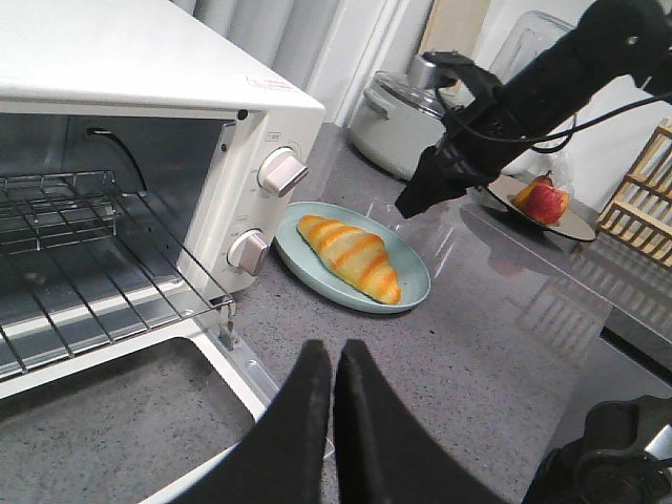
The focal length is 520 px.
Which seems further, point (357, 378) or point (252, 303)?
point (252, 303)

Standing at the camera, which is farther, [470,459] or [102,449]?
[470,459]

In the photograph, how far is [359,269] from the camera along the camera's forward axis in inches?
21.98

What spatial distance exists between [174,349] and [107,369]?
51mm

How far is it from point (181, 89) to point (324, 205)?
0.373 m

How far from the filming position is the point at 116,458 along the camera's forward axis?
1.018 ft

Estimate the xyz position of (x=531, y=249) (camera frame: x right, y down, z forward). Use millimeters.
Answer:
(333, 31, 886)

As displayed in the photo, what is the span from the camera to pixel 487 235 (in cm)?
86.1

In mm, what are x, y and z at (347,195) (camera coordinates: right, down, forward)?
(15, -52, 765)

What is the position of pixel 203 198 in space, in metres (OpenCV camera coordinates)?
(-0.097, -0.023, 0.376)

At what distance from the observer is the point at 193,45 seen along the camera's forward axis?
375mm

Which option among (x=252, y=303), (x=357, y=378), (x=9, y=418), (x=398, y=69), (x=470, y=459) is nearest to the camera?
(x=357, y=378)

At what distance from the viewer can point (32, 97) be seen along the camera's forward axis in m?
0.223

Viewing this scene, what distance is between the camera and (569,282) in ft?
2.704

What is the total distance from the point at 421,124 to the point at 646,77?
557 millimetres

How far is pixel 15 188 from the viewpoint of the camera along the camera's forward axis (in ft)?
1.342

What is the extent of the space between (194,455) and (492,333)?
0.386 meters

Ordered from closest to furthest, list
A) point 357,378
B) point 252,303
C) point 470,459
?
1. point 357,378
2. point 470,459
3. point 252,303

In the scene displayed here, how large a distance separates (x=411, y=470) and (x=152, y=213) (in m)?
0.381

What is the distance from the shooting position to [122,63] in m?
0.286

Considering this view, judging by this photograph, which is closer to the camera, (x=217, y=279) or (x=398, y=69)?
(x=217, y=279)

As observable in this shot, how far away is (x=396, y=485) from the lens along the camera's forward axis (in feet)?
0.208

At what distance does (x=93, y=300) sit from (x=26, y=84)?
0.182 meters
